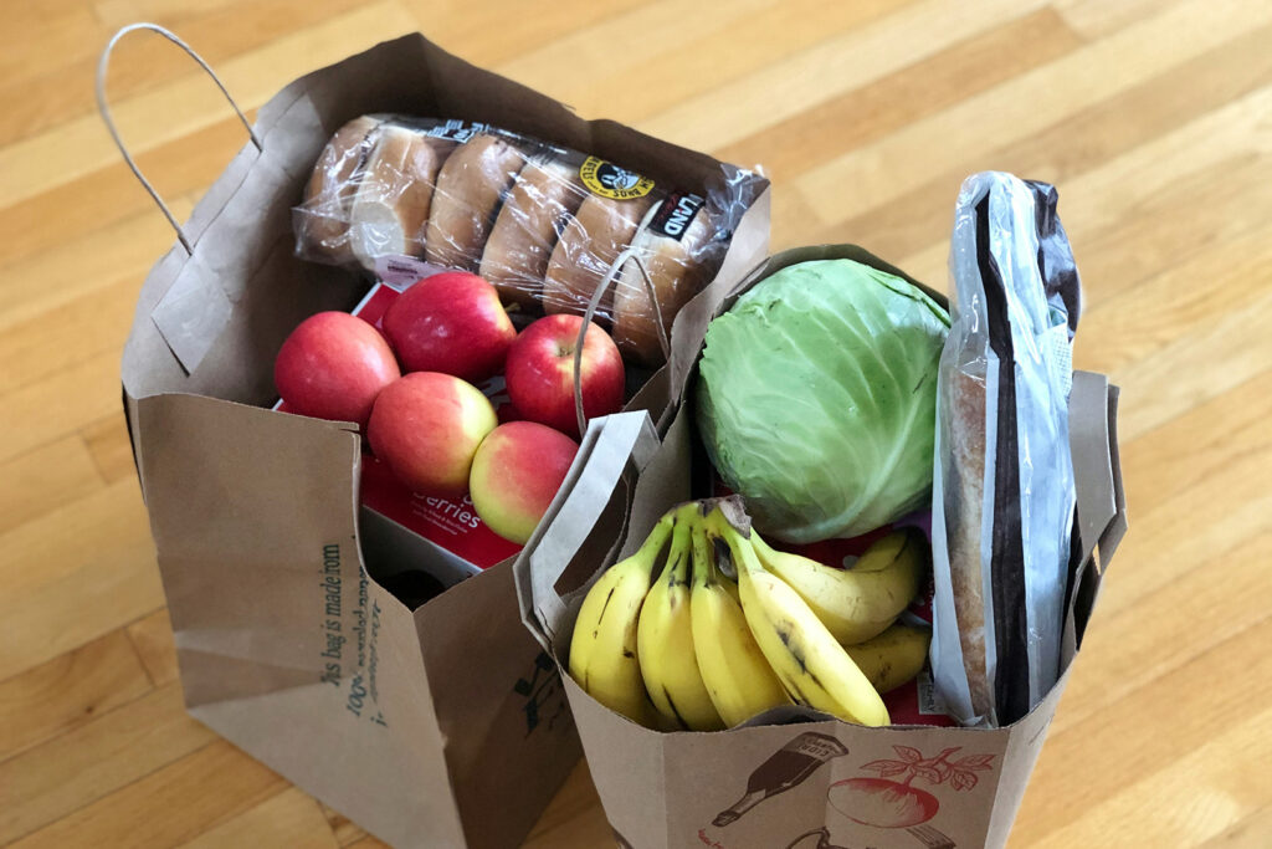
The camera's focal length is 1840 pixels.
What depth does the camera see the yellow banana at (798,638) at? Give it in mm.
953 millimetres.
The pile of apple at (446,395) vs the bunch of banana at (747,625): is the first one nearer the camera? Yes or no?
No.
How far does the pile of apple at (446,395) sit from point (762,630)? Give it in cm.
29.1 centimetres.
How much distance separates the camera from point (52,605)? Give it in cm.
141.7 centimetres.
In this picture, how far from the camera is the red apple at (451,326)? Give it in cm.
119.3 centimetres.
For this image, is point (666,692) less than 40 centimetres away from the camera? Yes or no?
No.
